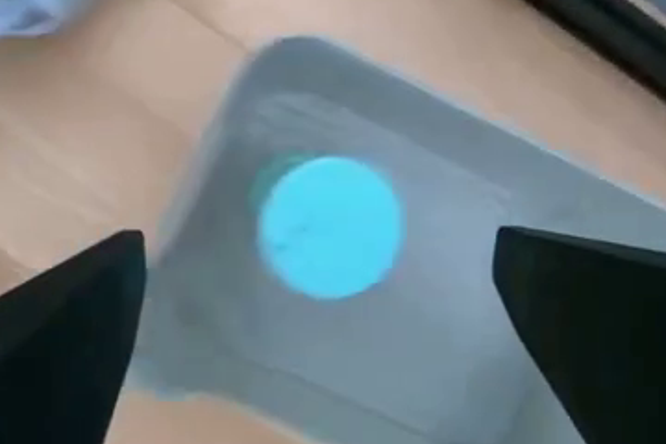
The real-world width of the teal round cap at (330, 226) is close to 4 centimeters.
